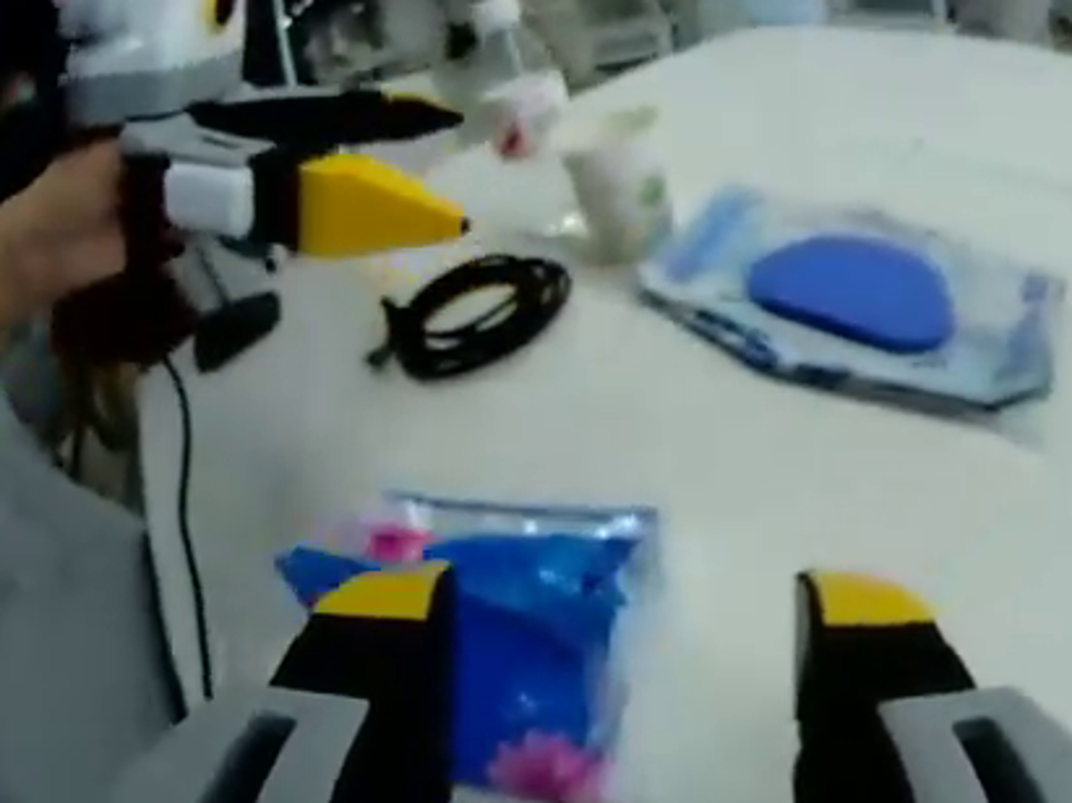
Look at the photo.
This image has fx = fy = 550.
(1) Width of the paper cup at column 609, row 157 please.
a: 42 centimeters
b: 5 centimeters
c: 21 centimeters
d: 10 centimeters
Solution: b
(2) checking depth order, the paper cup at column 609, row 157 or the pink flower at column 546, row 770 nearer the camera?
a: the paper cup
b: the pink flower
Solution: b
